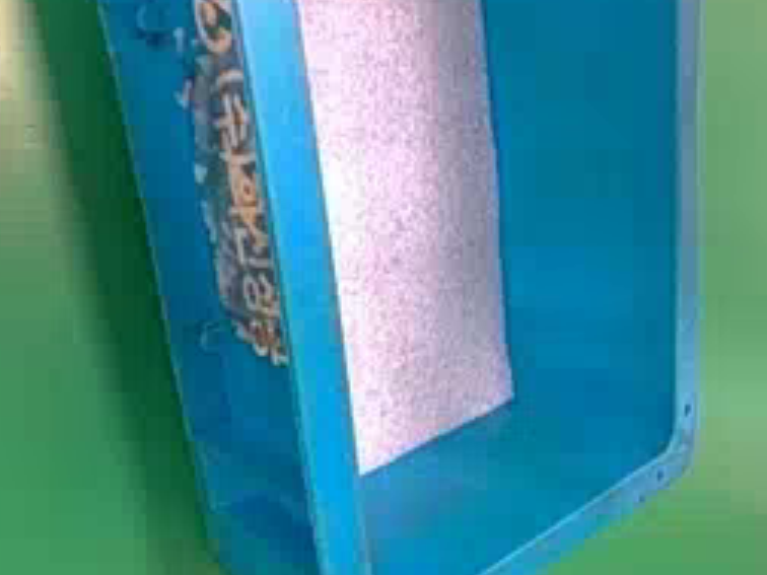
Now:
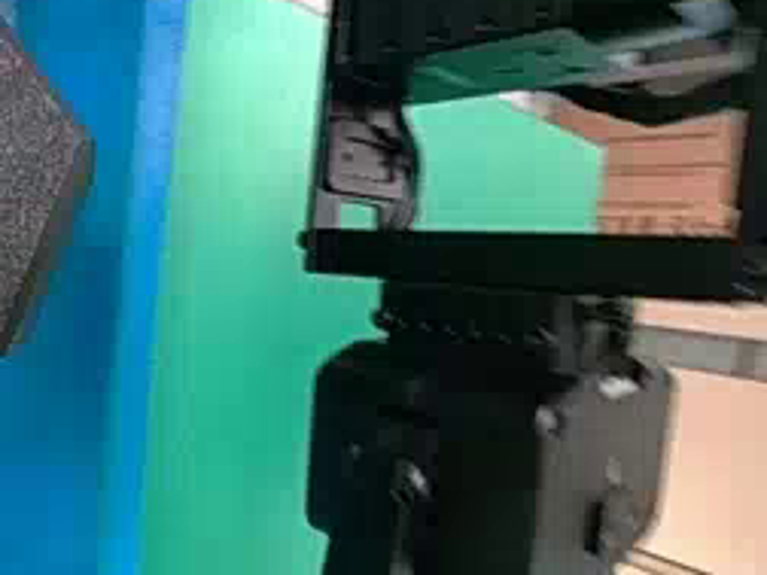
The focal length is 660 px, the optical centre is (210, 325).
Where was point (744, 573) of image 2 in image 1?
out of view
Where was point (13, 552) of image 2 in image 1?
[548, 326]
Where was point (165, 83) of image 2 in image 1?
out of view
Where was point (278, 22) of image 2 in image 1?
out of view
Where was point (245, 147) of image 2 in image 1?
out of view
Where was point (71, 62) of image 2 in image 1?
out of view
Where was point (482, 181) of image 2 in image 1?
out of view
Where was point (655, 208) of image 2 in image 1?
out of view
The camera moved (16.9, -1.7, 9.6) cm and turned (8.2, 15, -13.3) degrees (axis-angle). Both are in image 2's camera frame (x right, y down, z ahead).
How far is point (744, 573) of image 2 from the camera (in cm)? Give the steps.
Match in image 1: out of view, so can't triangulate
Depth by eye ≈ 181.8 cm
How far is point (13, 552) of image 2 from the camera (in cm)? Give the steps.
Match in image 1: (548, 326)
Lens distortion: small
Without the rotation = (548, 326) rotated by (-8.2, -15, 13.3) degrees = (338, 470)
Parallax in x = 338 − 13 = 325 px
Pixels from centre = 338 − 210 = 128 px
Depth = (focal length × move right − pixels from centre × move ahead) ÷ parallax = (660 × 16.9 − 128 × 9.6) ÷ 325 = (11154 − 1228.8) ÷ 325 = 9925.2 ÷ 325 = 30.5 cm
